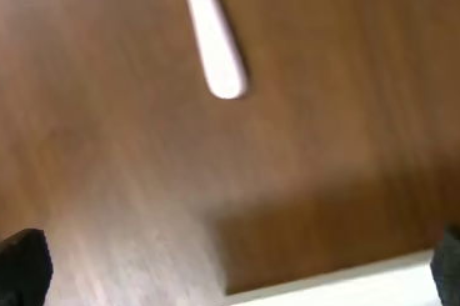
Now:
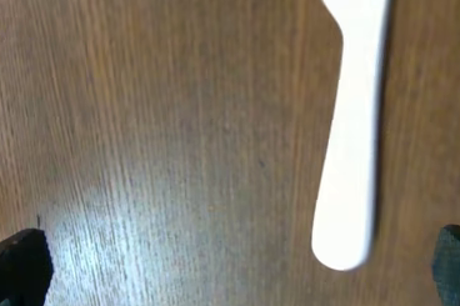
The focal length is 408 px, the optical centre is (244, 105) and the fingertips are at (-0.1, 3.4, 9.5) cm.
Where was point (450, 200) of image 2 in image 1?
[281, 35]
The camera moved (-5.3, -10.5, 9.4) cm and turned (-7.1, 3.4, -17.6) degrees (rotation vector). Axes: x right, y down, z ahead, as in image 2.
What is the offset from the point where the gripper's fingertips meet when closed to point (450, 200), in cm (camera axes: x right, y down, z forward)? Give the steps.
Same point in image 1: (281, 35)
Lens distortion: small
With the camera's turn undone = (281, 35) rotated by (7.1, -3.4, 17.6) degrees = (285, -6)
Disparity in y = -6 - 200 = -206 px
Pixels from centre = -6 - 105 = -111 px
Depth = (focal length × move down - pixels from centre × move ahead) / disparity = (408 × (-10.5) - (-111) × 9.4) / (-206) = (-4284 - (-1043.4)) / (-206) = -3240.6 / (-206) = 15.7 cm
Right of the camera = (x - centre x) × depth / focal length = (450 - 244) × 15.7 / 408 = 7.9 cm
Down from the camera = (y - centre y) × depth / focal length = (200 - 105) × 15.7 / 408 = 3.7 cm
Offset = (right, down, depth) - fingertips = (7.9, 3.7, 15.7) - (-0.1, 3.4, 9.5) = (8.0, 0.3, 6.2) cm
If I closed now, would that point be between the fingertips? no
